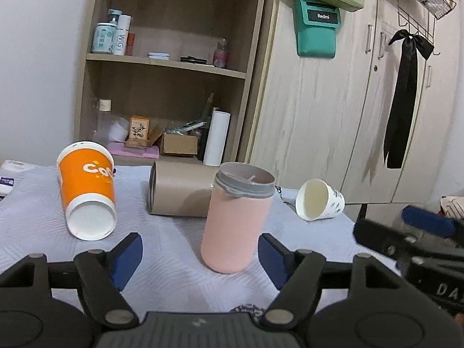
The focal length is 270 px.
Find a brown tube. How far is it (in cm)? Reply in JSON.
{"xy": [180, 188], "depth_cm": 35.9}
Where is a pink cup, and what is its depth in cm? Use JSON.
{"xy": [243, 190], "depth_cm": 24.7}
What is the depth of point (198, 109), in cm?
104.6
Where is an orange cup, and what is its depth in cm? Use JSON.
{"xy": [85, 164], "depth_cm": 33.3}
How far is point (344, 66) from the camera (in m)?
0.72
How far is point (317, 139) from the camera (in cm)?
79.4
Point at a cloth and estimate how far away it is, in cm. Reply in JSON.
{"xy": [170, 279], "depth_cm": 26.4}
